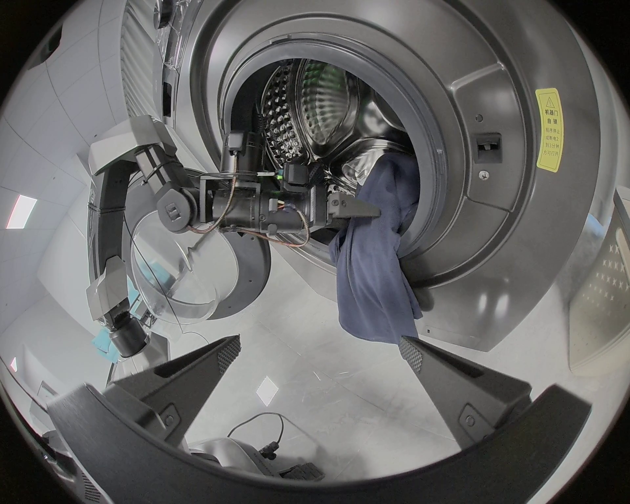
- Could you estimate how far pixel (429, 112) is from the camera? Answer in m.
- 0.08 metres
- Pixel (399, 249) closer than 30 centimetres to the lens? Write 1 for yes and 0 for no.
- 1
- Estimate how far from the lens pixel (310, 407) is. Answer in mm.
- 402 millimetres
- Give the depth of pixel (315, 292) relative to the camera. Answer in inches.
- 29 inches
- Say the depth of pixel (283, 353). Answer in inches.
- 23 inches
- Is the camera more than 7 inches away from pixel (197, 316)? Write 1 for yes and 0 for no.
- 1
